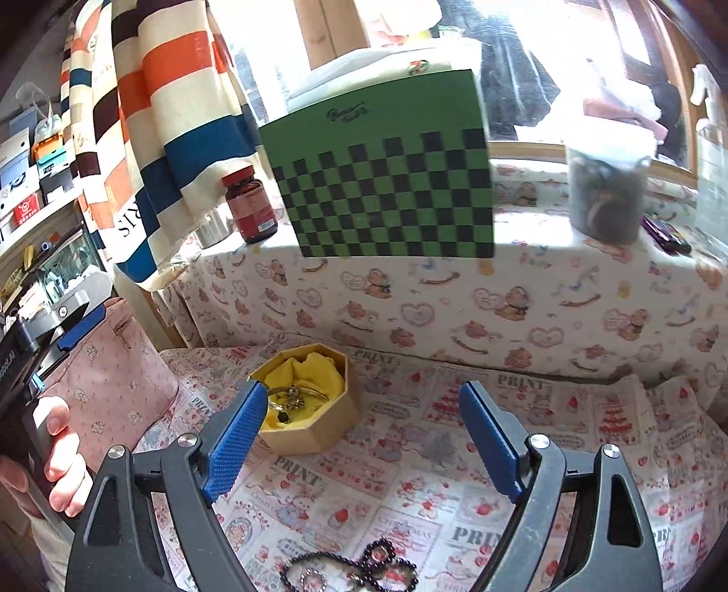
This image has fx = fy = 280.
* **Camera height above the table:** 232mm
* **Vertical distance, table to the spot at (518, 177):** 183mm
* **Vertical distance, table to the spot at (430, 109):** 251mm
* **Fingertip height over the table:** 133mm
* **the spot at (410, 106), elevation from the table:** 255mm
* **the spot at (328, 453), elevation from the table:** 0mm
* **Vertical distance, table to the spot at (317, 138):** 247mm
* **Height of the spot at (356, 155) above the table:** 227mm
